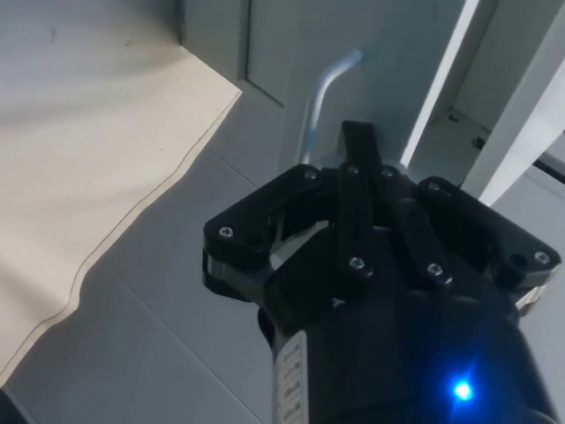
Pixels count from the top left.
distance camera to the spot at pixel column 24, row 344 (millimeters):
676
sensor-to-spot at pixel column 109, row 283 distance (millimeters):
1369
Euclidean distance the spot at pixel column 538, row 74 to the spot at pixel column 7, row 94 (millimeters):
403
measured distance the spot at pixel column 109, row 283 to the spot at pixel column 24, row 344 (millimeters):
703
